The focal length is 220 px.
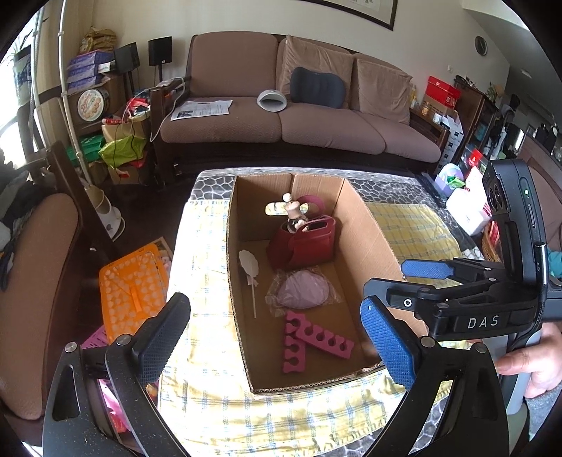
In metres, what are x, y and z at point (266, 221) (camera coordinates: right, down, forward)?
(-0.018, -0.019, 0.389)

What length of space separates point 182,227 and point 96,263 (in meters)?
0.633

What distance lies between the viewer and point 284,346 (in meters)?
0.283

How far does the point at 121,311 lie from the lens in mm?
471

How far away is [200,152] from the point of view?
1.025 meters

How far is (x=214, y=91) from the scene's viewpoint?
1.201m

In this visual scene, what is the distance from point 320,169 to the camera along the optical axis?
2.138 ft

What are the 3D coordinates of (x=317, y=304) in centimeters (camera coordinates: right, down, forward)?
(6.6, 11.7, 32.8)

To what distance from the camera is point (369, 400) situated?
0.751 ft

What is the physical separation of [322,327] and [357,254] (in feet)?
0.419

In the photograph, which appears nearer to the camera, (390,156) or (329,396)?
(329,396)

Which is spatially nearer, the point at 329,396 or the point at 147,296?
the point at 329,396

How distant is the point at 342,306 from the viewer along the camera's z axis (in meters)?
0.336

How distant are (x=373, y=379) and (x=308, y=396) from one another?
0.109 meters

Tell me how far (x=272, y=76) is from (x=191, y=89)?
570mm

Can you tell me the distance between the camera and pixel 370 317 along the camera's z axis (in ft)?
0.325

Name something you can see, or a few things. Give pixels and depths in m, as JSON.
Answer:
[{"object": "cardboard box", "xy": [365, 225], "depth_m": 0.298}]

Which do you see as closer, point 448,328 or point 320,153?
point 448,328
